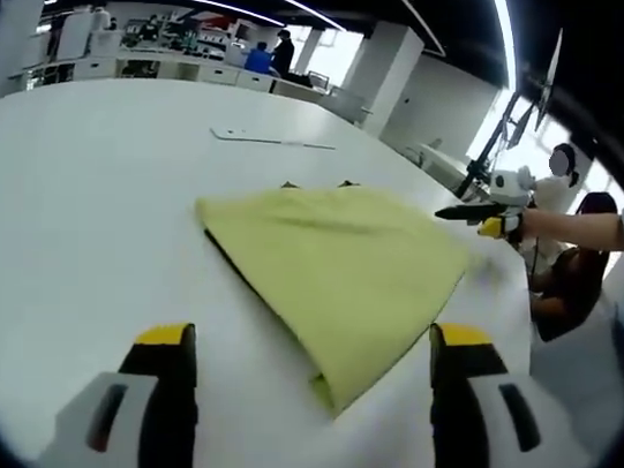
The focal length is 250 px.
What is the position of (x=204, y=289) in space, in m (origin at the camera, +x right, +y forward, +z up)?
(-0.074, 0.154, -0.039)

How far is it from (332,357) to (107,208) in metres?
0.23

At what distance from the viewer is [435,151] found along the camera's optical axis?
7.263ft

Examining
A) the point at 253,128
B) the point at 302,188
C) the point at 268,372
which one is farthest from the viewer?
the point at 253,128

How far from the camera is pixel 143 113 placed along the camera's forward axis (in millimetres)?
353

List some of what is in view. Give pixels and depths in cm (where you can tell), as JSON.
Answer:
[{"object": "garment", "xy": [340, 277], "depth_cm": 21.1}, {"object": "white bench", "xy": [69, 208]}]

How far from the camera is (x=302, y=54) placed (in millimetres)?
5029

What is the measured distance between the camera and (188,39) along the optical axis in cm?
354.7

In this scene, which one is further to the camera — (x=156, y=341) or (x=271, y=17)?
(x=271, y=17)

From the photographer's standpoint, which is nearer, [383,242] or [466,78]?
[383,242]

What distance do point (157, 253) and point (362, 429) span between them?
0.19 meters

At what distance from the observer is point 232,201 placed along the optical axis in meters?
0.24

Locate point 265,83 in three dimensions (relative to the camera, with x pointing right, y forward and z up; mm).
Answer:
(-467, 2093, 1517)

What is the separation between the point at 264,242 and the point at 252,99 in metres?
0.68

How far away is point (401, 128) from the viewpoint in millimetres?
4483

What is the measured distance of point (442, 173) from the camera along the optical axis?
2.13 meters

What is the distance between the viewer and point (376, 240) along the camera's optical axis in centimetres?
28.1

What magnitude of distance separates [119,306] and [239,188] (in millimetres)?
190
